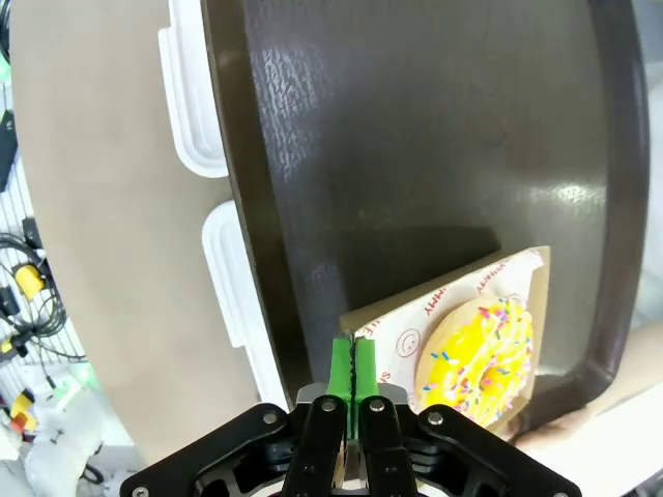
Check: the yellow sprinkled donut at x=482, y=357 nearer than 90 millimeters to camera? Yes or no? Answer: no
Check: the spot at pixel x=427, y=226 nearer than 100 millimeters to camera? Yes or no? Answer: no
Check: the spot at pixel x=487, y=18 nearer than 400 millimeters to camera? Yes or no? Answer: yes
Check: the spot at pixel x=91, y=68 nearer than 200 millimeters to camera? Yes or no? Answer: no
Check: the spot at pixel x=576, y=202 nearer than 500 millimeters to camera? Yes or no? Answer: yes
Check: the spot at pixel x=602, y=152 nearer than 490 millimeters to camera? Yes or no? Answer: yes
